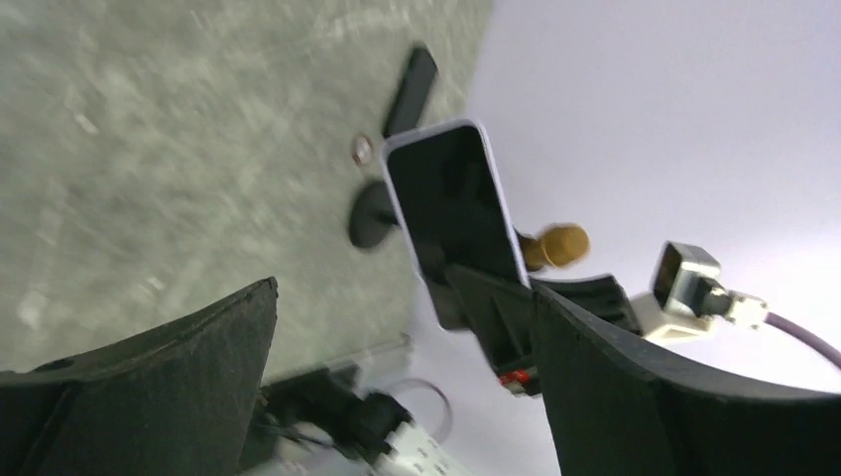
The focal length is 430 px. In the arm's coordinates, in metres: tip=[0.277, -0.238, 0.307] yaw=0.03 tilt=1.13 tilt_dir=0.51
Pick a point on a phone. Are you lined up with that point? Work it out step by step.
Phone: pixel (442, 178)
Where the gripper would land if lowered straight down: (12, 169)
Gap right in the picture ≈ 0.144 m
Gap up in the picture ≈ -0.007 m
Picture right, in the arm's axes = (cos(yaw), sin(yaw)) = (cos(0.03), sin(0.03)) = (1.000, 0.030)
Picture up, in the arm's axes = (-sin(yaw), cos(yaw)) = (-0.030, 1.000)
Move = gap right × picture right + gap up × picture up = 0.144 × (1.000, 0.030) + (-0.007) × (-0.030, 1.000) = (0.144, -0.003) m
Goal = tip + move = (0.277, -0.238) + (0.144, -0.003) = (0.421, -0.241) m
Length of the move = √(0.144² + (-0.003)²) = 0.144 m
Lined up (within 0.02 m)? 0.144 ≥ 0.02, so no
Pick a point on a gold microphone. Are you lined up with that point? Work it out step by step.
Gold microphone: pixel (558, 247)
Where the gripper would land if lowered straight down: (12, 169)
Gap right in the picture ≈ 0.323 m
Gap up in the picture ≈ -0.126 m
Picture right, in the arm's axes = (cos(yaw), sin(yaw)) = (cos(0.03), sin(0.03)) = (1.000, 0.030)
Picture up, in the arm's axes = (-sin(yaw), cos(yaw)) = (-0.030, 1.000)
Move = gap right × picture right + gap up × picture up = 0.323 × (1.000, 0.030) + (-0.126) × (-0.030, 1.000) = (0.327, -0.116) m
Goal = tip + move = (0.277, -0.238) + (0.327, -0.116) = (0.604, -0.354) m
Length of the move = √(0.327² + (-0.116)²) = 0.347 m
Lined up (within 0.02 m)? 0.347 ≥ 0.02, so no
